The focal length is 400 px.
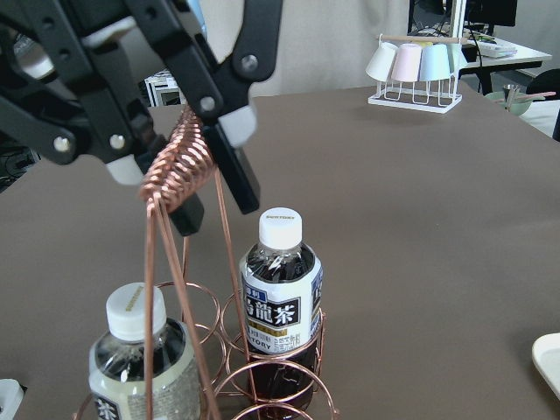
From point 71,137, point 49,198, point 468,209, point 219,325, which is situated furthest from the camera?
point 49,198

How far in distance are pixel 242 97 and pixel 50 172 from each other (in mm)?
973

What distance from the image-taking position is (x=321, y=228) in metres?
0.656

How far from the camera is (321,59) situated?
186.8cm

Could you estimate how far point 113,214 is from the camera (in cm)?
75.2

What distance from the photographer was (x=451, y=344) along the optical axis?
444 mm

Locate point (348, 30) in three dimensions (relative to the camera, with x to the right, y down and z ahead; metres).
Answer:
(0.303, -0.801, 1.814)

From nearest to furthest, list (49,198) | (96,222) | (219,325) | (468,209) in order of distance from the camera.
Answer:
(219,325) < (468,209) < (96,222) < (49,198)

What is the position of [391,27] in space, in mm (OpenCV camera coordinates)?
(488, -802, 1789)

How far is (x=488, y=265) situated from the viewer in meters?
0.547

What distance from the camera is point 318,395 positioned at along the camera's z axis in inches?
15.99

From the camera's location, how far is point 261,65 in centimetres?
12.9

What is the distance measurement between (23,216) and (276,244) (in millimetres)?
704

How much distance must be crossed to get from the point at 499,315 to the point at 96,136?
484 mm

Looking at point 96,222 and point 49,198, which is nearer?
point 96,222

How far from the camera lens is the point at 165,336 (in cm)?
23.5

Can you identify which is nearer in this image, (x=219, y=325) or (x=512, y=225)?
(x=219, y=325)

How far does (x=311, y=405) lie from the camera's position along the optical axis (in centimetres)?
39.8

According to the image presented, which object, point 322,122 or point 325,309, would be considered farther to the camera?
point 322,122

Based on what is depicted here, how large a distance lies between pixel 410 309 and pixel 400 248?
0.123 m

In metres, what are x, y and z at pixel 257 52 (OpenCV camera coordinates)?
(-0.007, -0.049, 0.127)

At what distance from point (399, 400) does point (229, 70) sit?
1.228 feet

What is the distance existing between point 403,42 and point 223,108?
112.6cm
